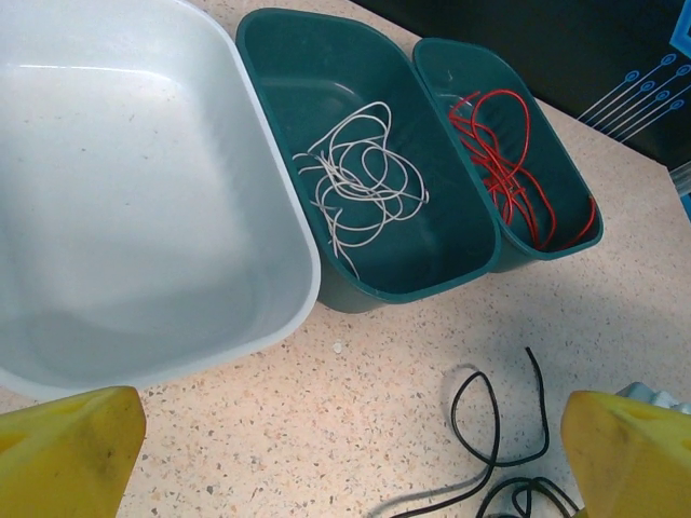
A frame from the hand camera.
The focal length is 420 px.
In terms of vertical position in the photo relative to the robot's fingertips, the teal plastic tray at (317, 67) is further up.
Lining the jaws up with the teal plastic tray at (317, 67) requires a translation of 3.3 cm left and 5.5 cm up.
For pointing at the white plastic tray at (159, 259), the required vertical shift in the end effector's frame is down.
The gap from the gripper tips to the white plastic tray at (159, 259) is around 21.0 cm.
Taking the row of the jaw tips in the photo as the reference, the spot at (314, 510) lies below it.
